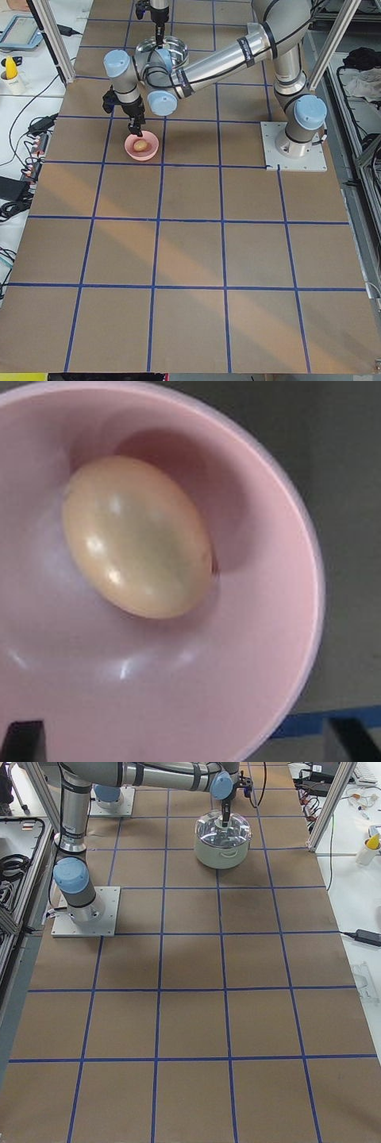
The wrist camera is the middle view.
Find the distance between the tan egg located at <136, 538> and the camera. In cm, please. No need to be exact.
23 cm.
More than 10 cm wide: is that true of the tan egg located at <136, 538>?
No.
